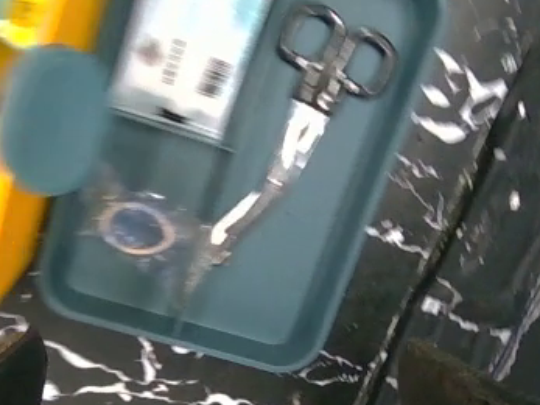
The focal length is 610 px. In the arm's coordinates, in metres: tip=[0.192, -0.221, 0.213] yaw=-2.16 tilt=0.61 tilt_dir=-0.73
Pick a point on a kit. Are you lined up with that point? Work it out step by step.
Kit: at (217, 150)
Where the gripper would land if lowered vertically: (191, 213)
Error right in the image ≈ 0.014 m
Error up in the image ≈ 0.032 m
Image right, in the arm's axes = (cos(yaw), sin(yaw)) = (cos(-2.16), sin(-2.16)) = (-0.556, -0.831)
Image up, in the arm's axes = (-sin(yaw), cos(yaw)) = (0.831, -0.556)
Move = error right × image right + error up × image up = 0.014 × (-0.556, -0.831) + 0.032 × (0.831, -0.556) = (0.019, -0.029) m
Goal = tip + move = (0.192, -0.221) + (0.019, -0.029) = (0.211, -0.250) m
Distance to move = √(0.019² + (-0.029)²) = 0.035 m
Lined up (within 0.02 m)? 0.035 ≥ 0.02, so no
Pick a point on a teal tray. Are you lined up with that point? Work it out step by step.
Teal tray: at (262, 312)
Where the gripper would land if lowered vertically: (191, 213)
Error right in the image ≈ 0.040 m
Error up in the image ≈ -0.060 m
Image right, in the arm's axes = (cos(yaw), sin(yaw)) = (cos(-2.16), sin(-2.16)) = (-0.556, -0.831)
Image up, in the arm's axes = (-sin(yaw), cos(yaw)) = (0.831, -0.556)
Move = error right × image right + error up × image up = 0.040 × (-0.556, -0.831) + (-0.060) × (0.831, -0.556) = (-0.072, 0.000) m
Goal = tip + move = (0.192, -0.221) + (-0.072, 0.000) = (0.120, -0.221) m
Distance to move = √((-0.072)² + 0.000²) = 0.072 m
Lined up (within 0.02 m)? 0.072 ≥ 0.02, so no
